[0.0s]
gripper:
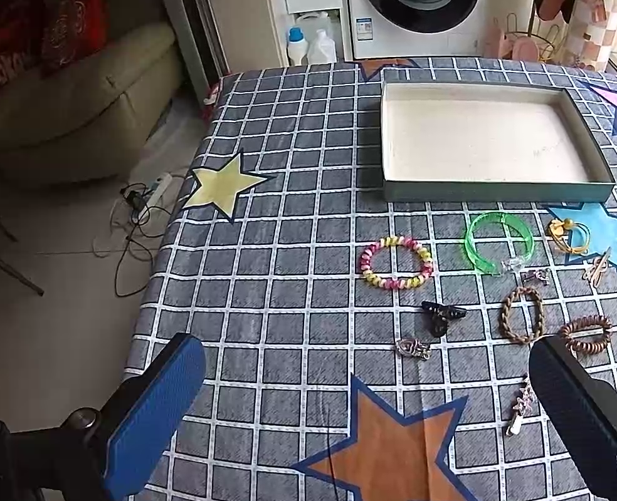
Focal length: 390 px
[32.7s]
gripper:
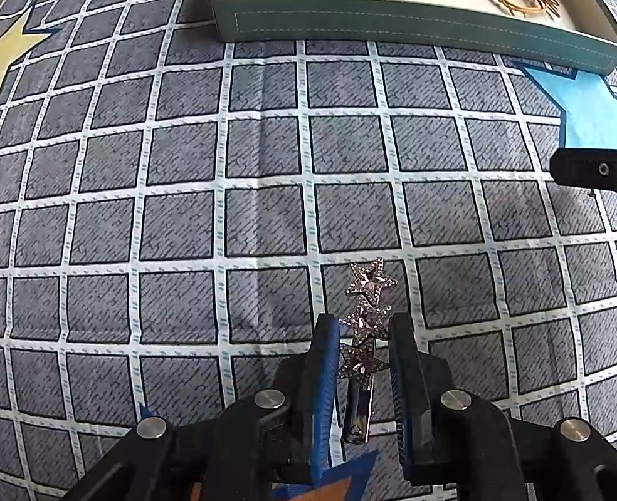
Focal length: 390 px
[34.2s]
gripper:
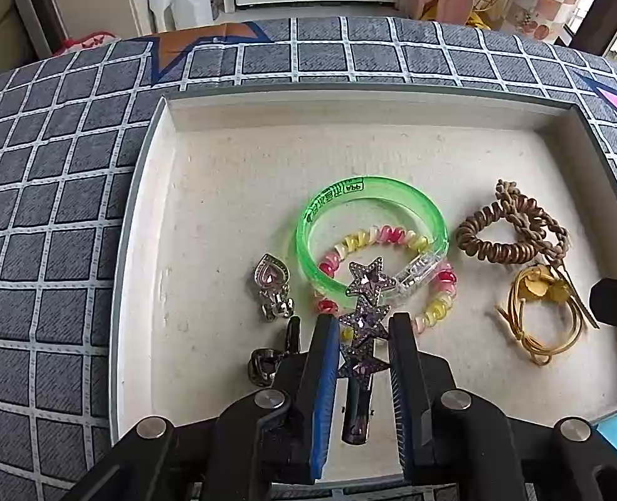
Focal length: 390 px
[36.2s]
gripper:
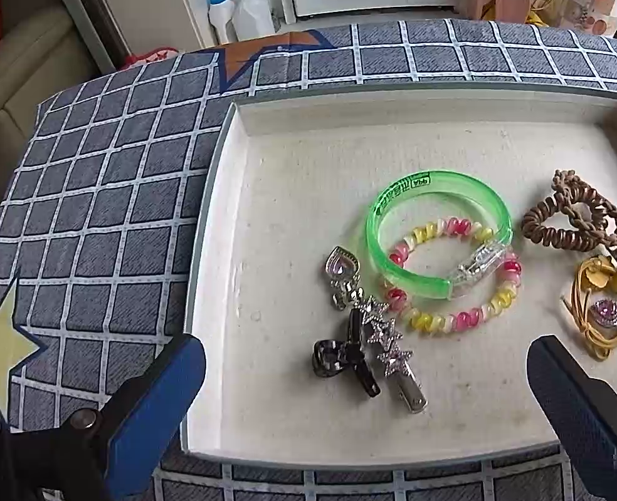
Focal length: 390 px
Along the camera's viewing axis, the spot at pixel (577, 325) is 6.4 inches out.
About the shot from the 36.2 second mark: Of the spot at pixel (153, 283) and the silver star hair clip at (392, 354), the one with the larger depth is the spot at pixel (153, 283).
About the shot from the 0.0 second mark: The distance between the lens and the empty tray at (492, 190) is 15.3 inches.
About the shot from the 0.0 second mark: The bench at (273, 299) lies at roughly 15.4 inches from the camera.
